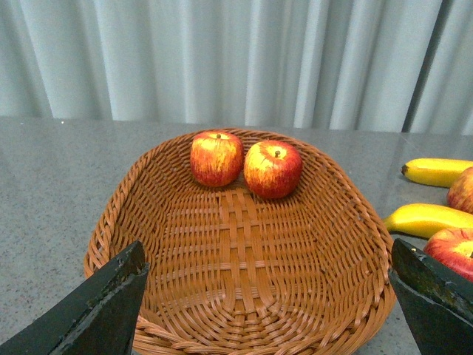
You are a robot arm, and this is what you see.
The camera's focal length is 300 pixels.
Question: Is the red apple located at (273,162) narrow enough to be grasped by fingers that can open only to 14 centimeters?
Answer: yes

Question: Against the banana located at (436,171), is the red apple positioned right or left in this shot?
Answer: left

